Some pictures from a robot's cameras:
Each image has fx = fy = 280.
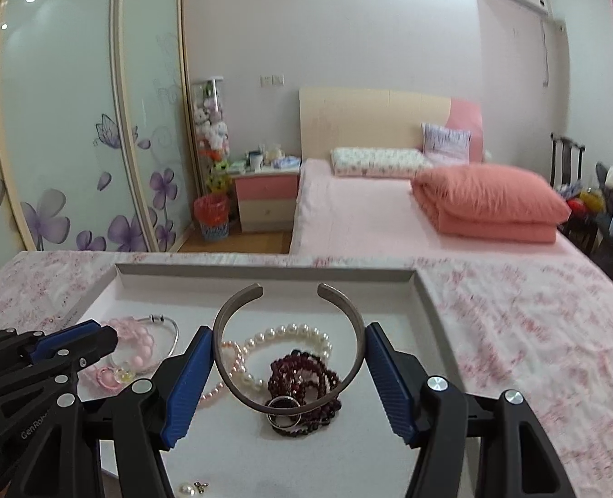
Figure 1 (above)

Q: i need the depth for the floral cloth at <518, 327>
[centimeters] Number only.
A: 21.4
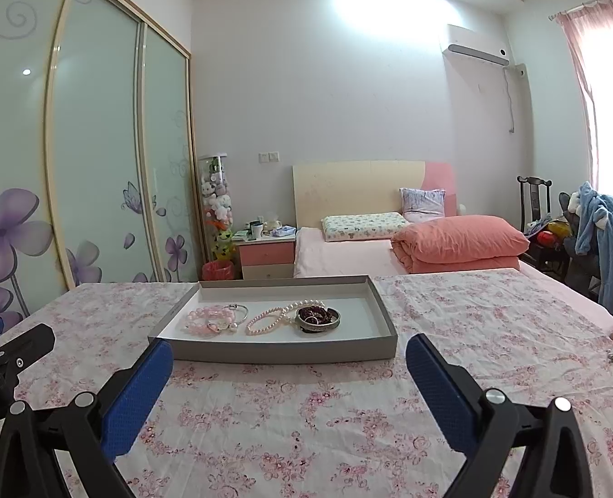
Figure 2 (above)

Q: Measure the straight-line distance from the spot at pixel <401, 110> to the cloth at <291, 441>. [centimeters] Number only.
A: 264.1
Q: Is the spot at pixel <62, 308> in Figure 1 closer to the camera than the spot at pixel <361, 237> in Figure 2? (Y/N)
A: Y
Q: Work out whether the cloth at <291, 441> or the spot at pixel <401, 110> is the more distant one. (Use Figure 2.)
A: spot at pixel <401, 110>
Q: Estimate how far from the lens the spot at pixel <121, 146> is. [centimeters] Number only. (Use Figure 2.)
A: 129.4
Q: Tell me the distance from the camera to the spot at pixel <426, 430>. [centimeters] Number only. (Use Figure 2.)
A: 20.5
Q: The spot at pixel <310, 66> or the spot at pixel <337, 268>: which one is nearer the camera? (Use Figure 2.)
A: spot at pixel <337, 268>
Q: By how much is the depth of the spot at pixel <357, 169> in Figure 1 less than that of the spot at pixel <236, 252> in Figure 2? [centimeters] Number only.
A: 64.6
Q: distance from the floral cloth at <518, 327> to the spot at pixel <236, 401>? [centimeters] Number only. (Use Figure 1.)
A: 26.7
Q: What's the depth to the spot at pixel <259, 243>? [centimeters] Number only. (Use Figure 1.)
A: 193.6
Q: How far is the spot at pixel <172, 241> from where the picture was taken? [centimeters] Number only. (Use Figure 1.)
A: 181.3
